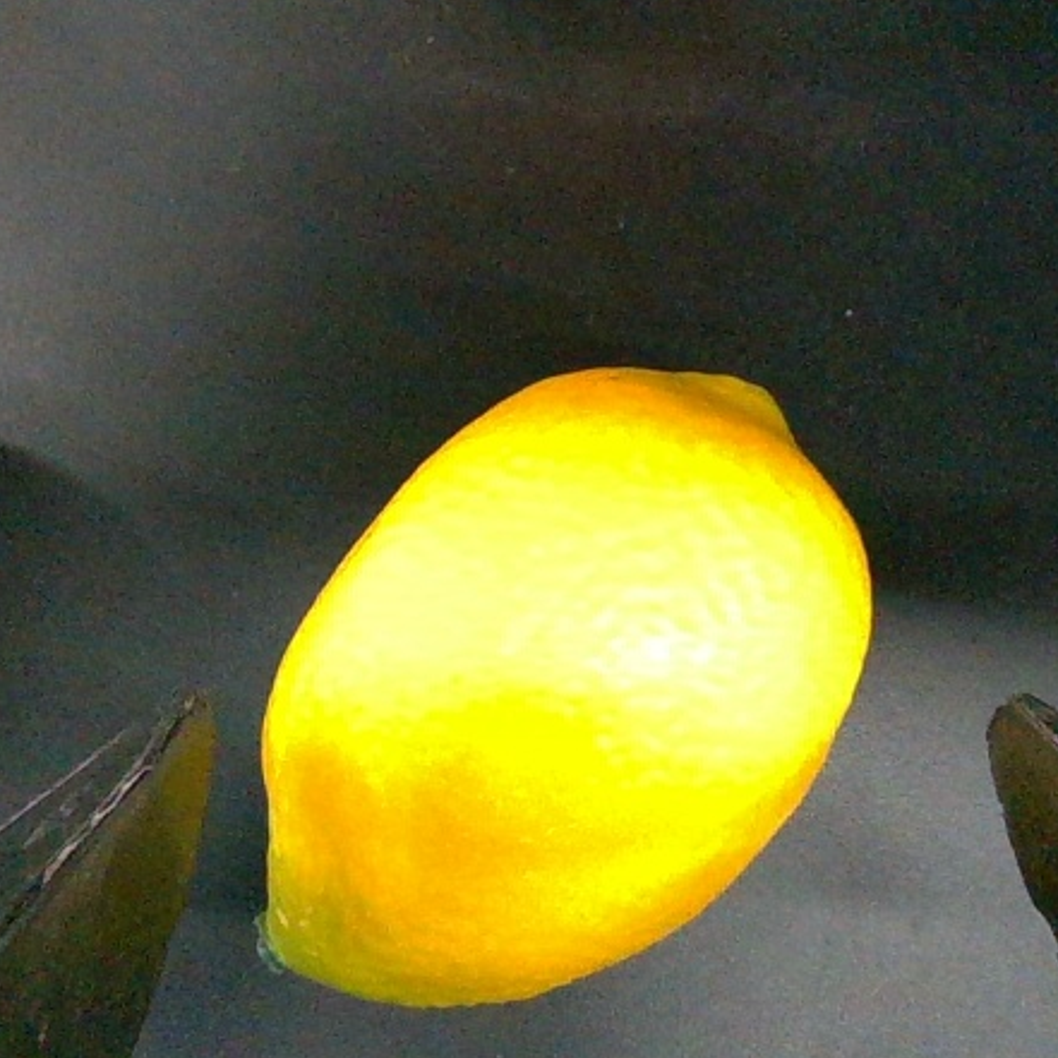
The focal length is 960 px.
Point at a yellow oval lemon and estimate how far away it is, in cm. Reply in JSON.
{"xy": [576, 682], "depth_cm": 9.8}
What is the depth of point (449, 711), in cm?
10.0
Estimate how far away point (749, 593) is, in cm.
10.2
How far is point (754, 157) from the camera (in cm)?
18.9
